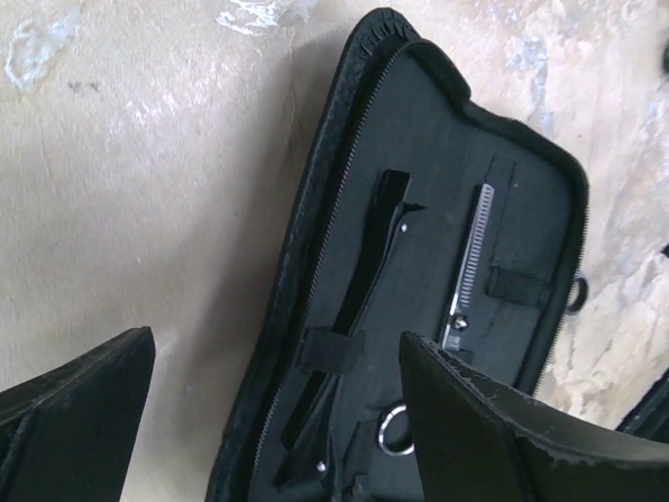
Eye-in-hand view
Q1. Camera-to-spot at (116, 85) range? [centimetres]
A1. 16.2

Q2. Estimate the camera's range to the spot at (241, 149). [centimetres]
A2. 18.9

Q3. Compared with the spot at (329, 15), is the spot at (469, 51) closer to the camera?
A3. No.

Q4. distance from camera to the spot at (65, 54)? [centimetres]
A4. 15.2

